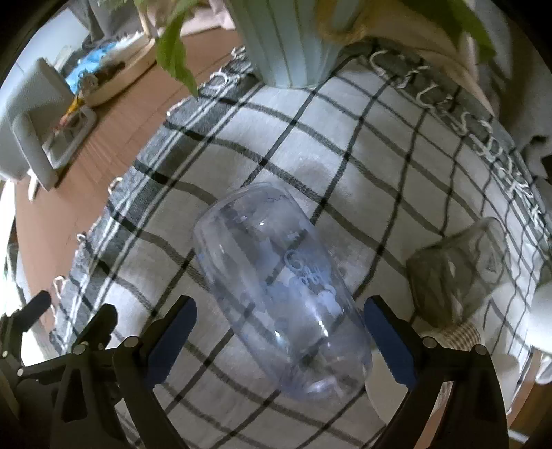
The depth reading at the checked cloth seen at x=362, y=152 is 17.9 cm.
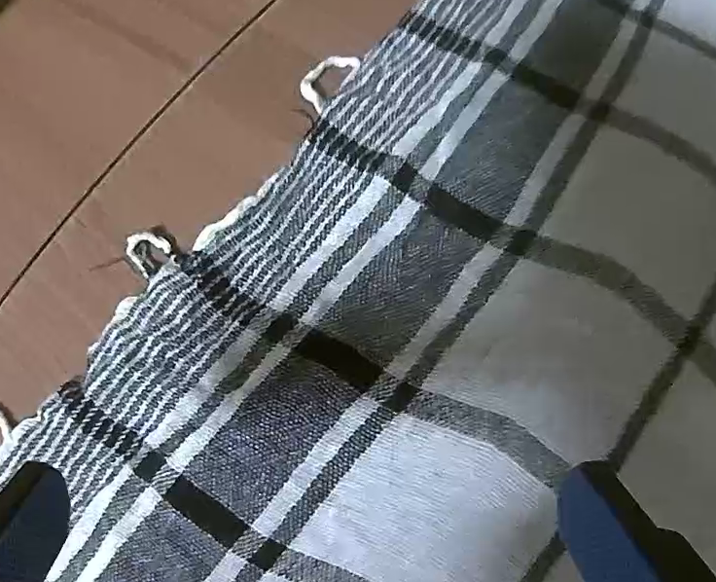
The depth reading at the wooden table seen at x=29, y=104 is 18.9 cm.
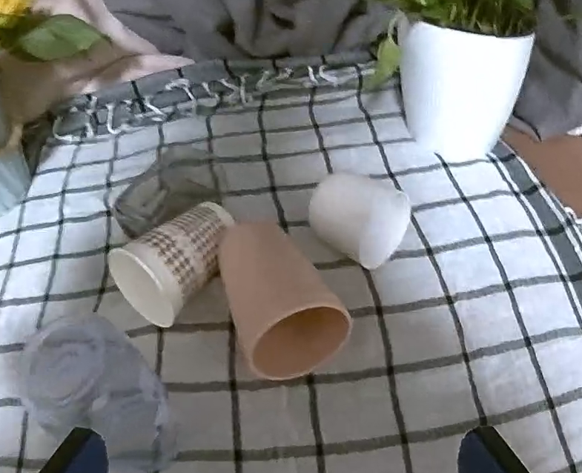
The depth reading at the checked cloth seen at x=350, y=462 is 27.6 cm.
